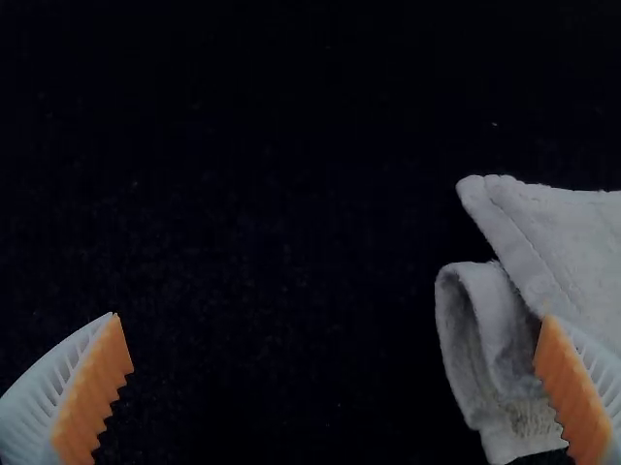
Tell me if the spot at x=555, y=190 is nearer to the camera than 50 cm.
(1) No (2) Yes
2
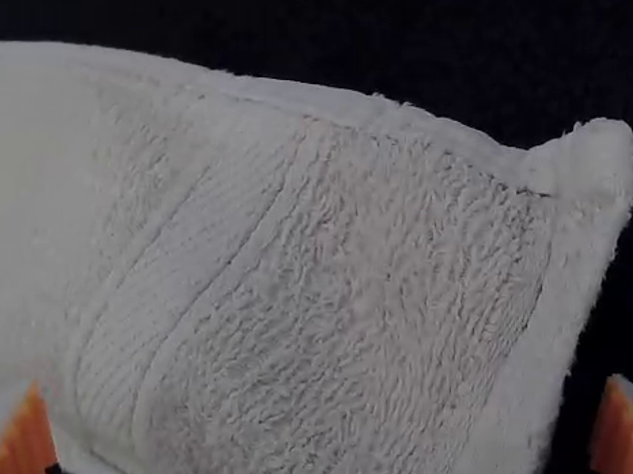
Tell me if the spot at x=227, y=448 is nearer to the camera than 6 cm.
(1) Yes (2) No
2
